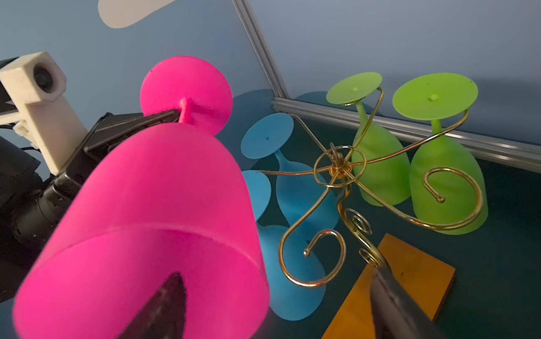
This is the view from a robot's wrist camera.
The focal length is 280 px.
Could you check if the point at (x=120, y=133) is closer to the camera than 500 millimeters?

yes

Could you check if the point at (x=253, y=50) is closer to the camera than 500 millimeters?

no

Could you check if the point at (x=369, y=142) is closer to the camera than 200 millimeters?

no

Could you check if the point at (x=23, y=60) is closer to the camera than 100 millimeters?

no

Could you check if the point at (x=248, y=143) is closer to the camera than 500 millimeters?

yes

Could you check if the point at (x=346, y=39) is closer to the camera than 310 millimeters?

no

